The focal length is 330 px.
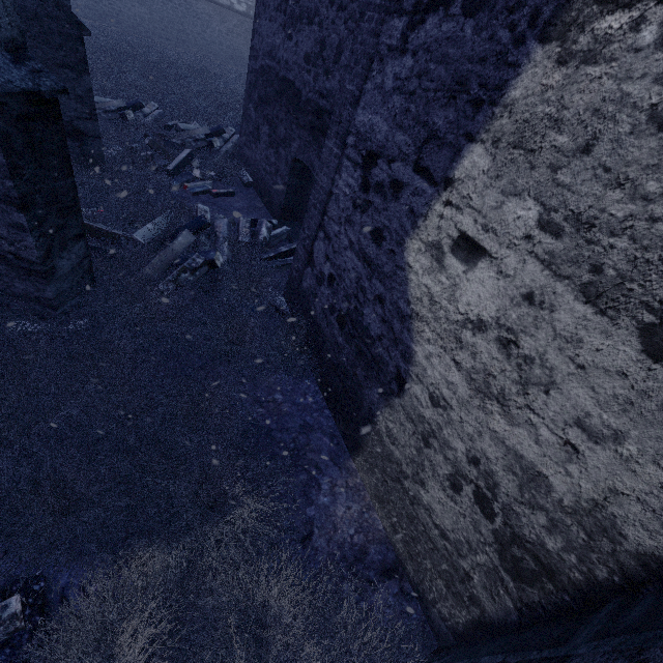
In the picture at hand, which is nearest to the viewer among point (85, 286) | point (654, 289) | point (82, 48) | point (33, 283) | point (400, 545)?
point (654, 289)

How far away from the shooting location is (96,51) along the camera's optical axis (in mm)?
12055

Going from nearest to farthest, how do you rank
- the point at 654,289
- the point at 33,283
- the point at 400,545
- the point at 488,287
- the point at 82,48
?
the point at 654,289 < the point at 488,287 < the point at 400,545 < the point at 33,283 < the point at 82,48

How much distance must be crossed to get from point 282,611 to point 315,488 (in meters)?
1.06

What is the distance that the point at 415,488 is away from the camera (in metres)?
2.67

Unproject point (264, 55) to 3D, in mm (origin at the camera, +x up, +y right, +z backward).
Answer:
(5599, -1355, -6723)

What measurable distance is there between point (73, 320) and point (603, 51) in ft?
13.7

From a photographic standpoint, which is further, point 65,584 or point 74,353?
point 74,353

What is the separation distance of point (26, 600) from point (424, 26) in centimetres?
448

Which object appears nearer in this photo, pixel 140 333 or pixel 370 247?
pixel 370 247

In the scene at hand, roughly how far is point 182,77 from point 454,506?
17.7 meters

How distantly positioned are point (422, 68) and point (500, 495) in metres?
2.92

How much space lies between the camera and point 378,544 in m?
2.96

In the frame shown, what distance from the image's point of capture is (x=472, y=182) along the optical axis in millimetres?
2062

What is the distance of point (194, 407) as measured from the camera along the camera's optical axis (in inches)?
115

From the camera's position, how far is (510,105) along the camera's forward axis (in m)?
1.83

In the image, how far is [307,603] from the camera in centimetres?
219

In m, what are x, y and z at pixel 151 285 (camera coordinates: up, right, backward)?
(0.53, -2.06, -3.79)

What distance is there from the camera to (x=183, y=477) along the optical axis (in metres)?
2.62

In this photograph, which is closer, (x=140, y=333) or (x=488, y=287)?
(x=488, y=287)

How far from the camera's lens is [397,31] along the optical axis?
2559mm

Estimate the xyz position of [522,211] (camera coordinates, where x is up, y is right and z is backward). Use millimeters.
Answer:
(652, 1042, -1808)

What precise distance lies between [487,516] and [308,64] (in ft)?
20.9
